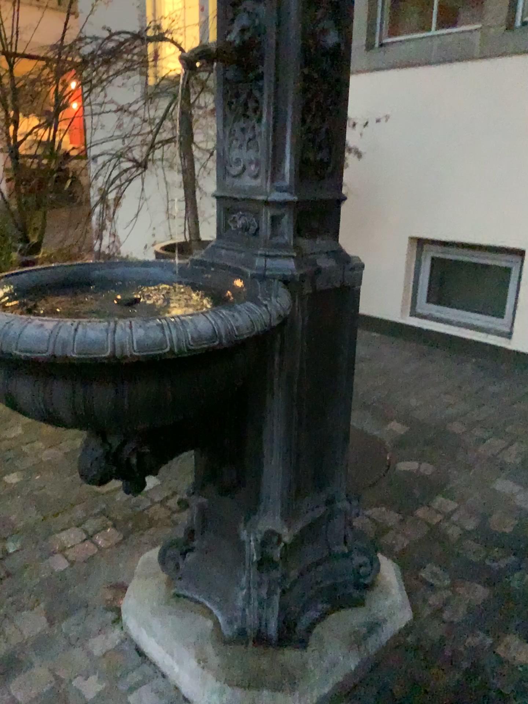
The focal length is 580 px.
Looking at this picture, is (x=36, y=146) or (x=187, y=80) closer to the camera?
(x=187, y=80)

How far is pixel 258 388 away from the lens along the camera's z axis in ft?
4.29

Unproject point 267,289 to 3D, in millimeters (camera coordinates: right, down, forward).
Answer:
(8, -108, 1140)

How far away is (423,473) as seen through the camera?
238 cm

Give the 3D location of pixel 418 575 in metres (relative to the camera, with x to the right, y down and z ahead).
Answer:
(0.48, 0.72, 1.82)

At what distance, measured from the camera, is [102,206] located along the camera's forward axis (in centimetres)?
265

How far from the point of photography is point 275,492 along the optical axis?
1422 millimetres

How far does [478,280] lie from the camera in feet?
12.0

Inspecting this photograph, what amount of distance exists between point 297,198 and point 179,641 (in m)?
1.12

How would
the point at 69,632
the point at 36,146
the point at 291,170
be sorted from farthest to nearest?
1. the point at 36,146
2. the point at 69,632
3. the point at 291,170

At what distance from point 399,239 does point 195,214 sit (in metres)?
1.85

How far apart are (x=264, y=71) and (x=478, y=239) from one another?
2.68 meters

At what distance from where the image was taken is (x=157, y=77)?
2566mm

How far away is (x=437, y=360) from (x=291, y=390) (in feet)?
8.06

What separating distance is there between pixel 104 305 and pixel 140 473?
15.1 inches

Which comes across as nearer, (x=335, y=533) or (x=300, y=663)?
(x=300, y=663)

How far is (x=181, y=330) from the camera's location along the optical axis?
0.91m

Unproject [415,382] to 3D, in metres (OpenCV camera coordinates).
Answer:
(0.85, 0.21, 3.28)

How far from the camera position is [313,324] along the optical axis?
1.38 meters

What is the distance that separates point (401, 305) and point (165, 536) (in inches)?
105

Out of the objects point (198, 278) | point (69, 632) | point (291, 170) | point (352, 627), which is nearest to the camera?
point (291, 170)

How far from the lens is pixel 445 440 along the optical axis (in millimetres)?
2637

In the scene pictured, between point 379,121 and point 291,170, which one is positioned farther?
point 379,121
